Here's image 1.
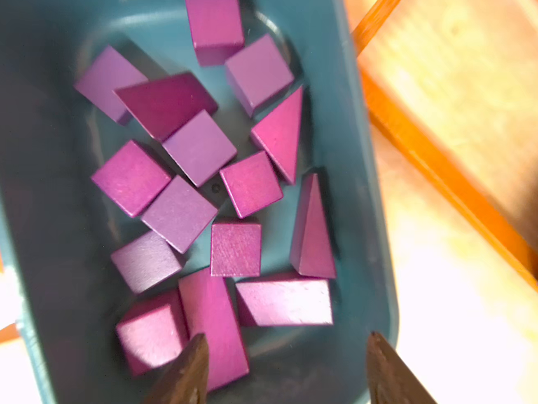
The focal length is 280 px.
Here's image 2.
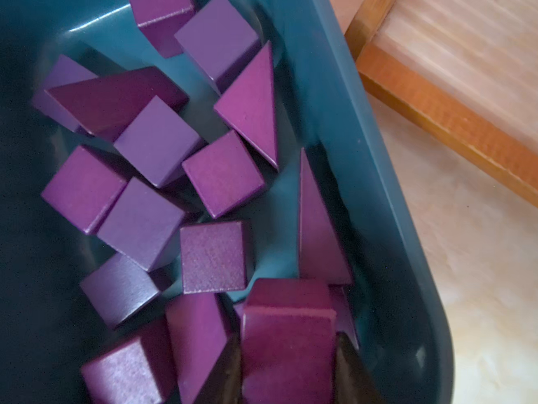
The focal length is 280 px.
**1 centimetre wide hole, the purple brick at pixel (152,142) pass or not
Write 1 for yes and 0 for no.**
0

